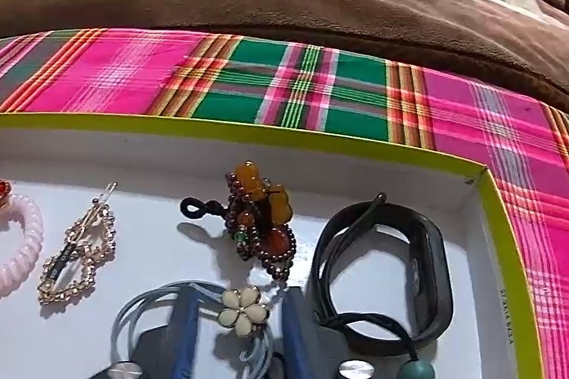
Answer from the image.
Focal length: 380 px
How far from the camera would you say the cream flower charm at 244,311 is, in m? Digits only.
0.12
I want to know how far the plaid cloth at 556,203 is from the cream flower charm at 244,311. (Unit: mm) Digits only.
201
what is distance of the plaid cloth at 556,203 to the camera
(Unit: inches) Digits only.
7
